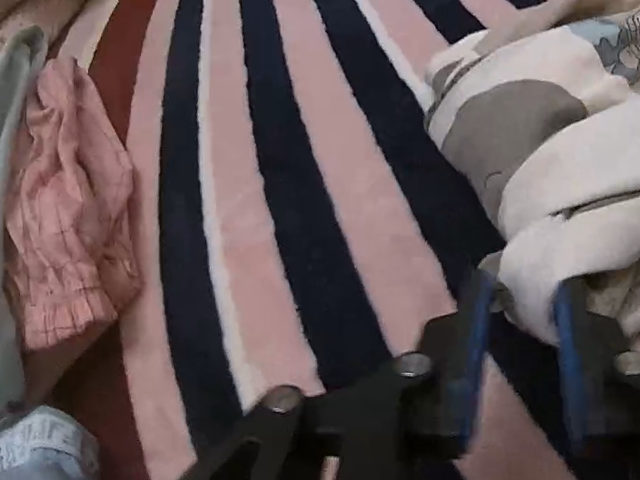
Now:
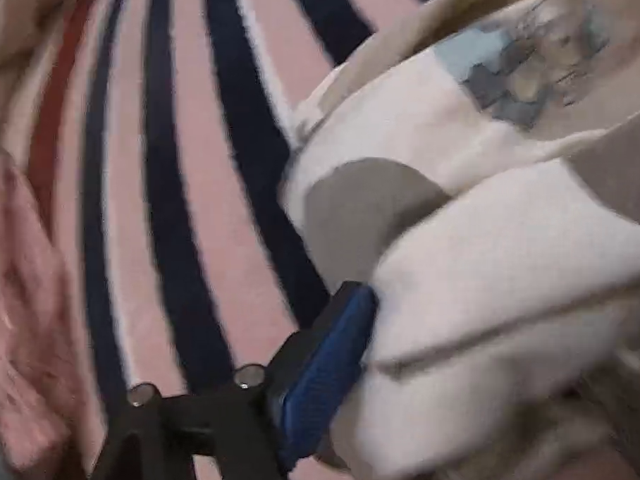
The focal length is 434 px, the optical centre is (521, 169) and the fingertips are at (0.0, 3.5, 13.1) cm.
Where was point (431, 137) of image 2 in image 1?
[574, 74]
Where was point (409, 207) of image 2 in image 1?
[561, 113]
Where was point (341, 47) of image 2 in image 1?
[453, 32]
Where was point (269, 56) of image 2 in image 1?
[384, 26]
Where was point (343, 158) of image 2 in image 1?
[506, 79]
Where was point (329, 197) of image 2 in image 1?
[492, 103]
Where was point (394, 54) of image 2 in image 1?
[540, 25]
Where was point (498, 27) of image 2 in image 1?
[610, 22]
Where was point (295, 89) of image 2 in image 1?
[415, 54]
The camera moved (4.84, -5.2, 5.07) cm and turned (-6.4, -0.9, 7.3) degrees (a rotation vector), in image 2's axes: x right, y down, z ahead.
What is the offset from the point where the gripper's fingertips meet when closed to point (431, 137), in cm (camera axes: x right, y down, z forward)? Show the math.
Match in image 1: (574, 74)
Lens distortion: small
With the camera's turn undone = (574, 74) rotated by (6.4, 0.9, -7.3) degrees = (567, 15)
Shift in x = 567 - 431 = 136 px
Pixels from centre = 567 - 521 = 46 px
Depth = (focal length × move right - pixels from centre × move ahead) / shift = (434 × 4.84 - 46 × 5.07) / 136 = (2100.56 - 233.22) / 136 = 1867.34 / 136 = 13.7 cm
Right of the camera = (x - centre x) × depth / focal length = (431 - 521) × 13.7 / 434 = -2.8 cm
Down from the camera = (y - centre y) × depth / focal length = (137 - 169) × 13.7 / 434 = -1.0 cm
Offset = (right, down, depth) - fingertips = (-2.8, -1.0, 13.7) - (0.0, 3.5, 13.1) = (-2.8, -4.5, 0.6) cm
Between the fingers? no
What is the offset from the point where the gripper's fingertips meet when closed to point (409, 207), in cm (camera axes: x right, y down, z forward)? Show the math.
Match in image 1: (561, 113)
Lens distortion: small
With the camera's turn undone = (561, 113) rotated by (6.4, 0.9, -7.3) degrees = (558, 58)
Shift in x = 558 - 409 = 149 px
Pixels from centre = 558 - 521 = 37 px
Depth = (focal length × move right - pixels from centre × move ahead) / shift = (434 × 4.84 - 37 × 5.07) / 149 = (2100.56 - 187.59) / 149 = 1912.97 / 149 = 12.8 cm
Right of the camera = (x - centre x) × depth / focal length = (409 - 521) × 12.8 / 434 = -3.3 cm
Down from the camera = (y - centre y) × depth / focal length = (207 - 169) × 12.8 / 434 = 1.1 cm
Offset = (right, down, depth) - fingertips = (-3.3, 1.1, 12.8) - (0.0, 3.5, 13.1) = (-3.3, -2.4, -0.3) cm
Between the fingers? no
